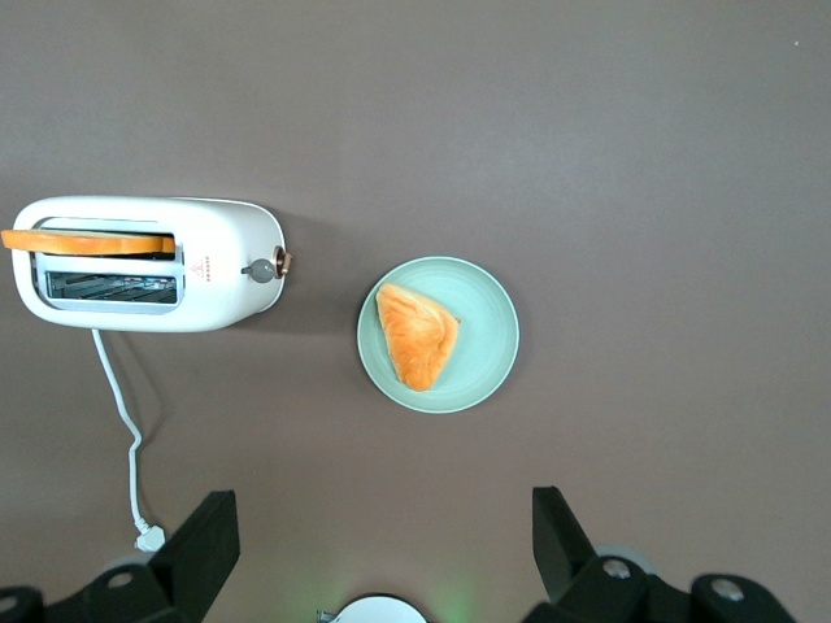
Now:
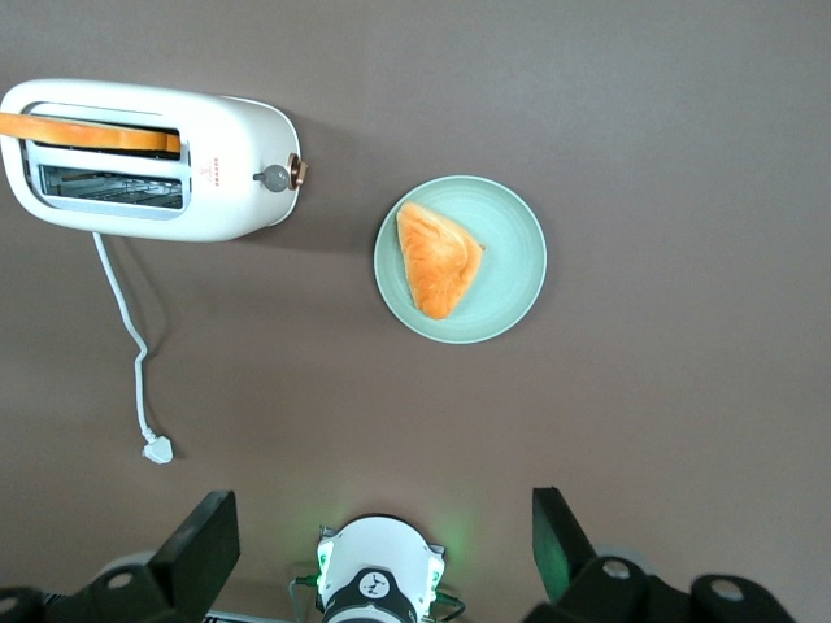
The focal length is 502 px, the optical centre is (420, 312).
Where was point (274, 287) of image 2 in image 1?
[264, 370]
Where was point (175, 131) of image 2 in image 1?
[170, 235]
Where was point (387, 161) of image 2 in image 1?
[365, 247]
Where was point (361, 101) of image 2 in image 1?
[339, 196]
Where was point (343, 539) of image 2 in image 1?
[341, 621]
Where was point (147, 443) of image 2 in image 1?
[140, 534]
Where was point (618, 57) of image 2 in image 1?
[564, 146]
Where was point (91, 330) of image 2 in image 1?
[87, 422]
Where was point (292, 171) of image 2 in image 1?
[278, 262]
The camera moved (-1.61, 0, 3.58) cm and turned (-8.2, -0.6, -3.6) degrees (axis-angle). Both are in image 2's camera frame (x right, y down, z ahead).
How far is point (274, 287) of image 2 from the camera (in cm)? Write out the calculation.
Same point in image 1: (264, 370)
Lens distortion: small
With the camera's turn undone = (264, 370) rotated by (8.2, 0.6, 3.6) degrees = (269, 288)
Disparity in x = 269 - 274 = -5 px, too small to triangulate
Depth by eye ~ 62.7 cm
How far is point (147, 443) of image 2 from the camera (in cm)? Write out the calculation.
Same point in image 1: (140, 534)
Lens distortion: small
With the camera's turn undone = (140, 534) rotated by (8.2, 0.6, 3.6) degrees = (150, 435)
Disparity in y = 435 - 443 = -8 px, too small to triangulate
Depth by eye ~ 70.8 cm
